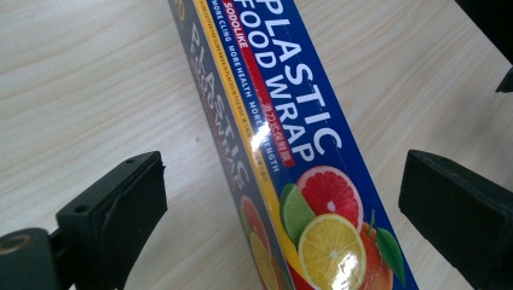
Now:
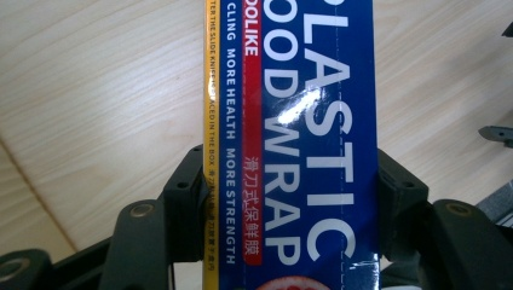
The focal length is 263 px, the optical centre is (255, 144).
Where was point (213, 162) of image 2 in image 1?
moved
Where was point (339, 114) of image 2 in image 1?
moved
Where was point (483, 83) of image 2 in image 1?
[486, 165]
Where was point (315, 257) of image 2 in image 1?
moved
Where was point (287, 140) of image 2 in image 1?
moved
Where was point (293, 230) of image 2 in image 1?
moved
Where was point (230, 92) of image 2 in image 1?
moved
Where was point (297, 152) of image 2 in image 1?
moved
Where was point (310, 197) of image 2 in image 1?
moved
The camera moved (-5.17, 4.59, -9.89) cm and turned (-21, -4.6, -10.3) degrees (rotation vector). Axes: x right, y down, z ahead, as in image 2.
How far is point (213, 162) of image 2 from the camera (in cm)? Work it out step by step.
Match in image 1: it moved, so can't triangulate
Estimated depth ~ 8.0 cm
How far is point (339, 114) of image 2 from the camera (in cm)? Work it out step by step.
Match in image 1: it moved, so can't triangulate
Estimated depth ~ 8.2 cm
